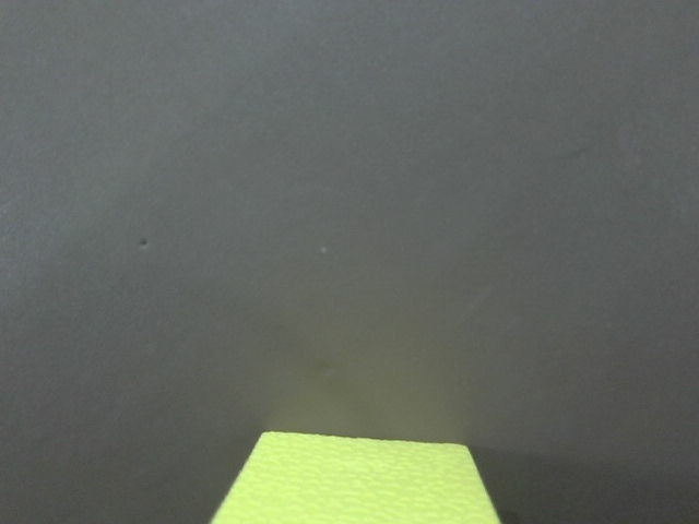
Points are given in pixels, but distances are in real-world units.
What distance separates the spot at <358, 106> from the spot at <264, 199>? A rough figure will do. 4 cm.
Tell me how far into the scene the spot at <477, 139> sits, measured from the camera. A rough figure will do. 14 cm.
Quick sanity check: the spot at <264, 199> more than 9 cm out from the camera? Yes.
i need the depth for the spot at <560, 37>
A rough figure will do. 14 cm.
